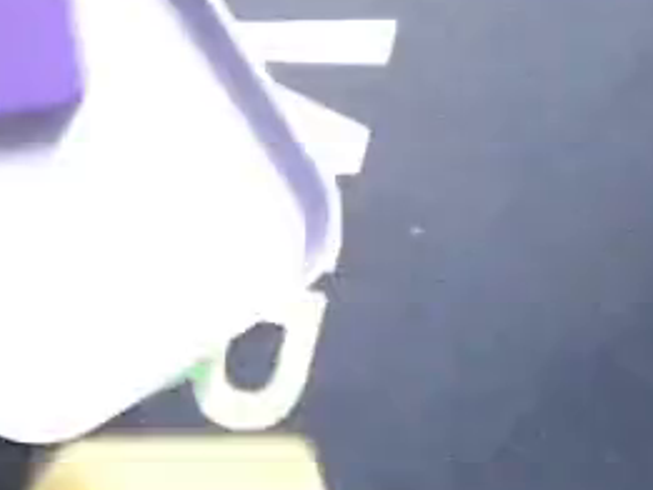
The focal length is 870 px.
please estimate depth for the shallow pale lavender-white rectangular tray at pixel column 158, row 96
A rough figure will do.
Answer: 17 centimeters
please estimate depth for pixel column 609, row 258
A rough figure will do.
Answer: 20 centimeters
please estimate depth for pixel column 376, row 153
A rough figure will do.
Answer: 18 centimeters
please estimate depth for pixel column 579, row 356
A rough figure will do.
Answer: 20 centimeters
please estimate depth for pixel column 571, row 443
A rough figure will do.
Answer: 21 centimeters
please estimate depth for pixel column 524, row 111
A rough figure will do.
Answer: 18 centimeters
